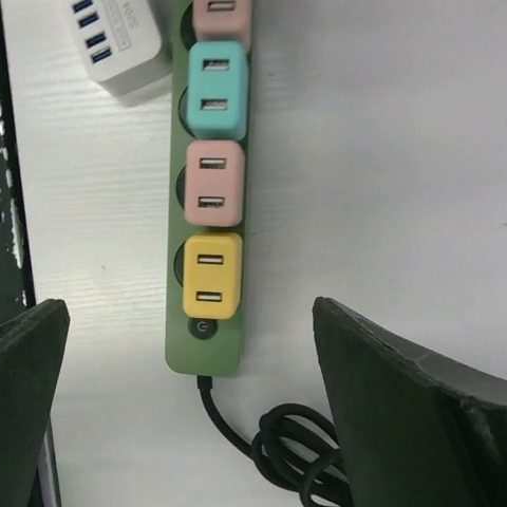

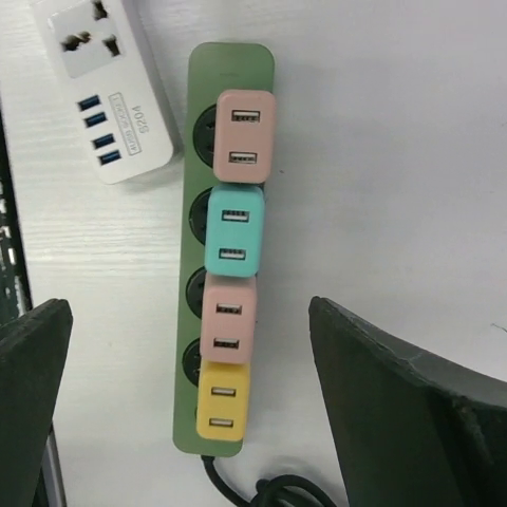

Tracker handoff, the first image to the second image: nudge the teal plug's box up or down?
down
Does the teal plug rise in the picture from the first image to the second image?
no
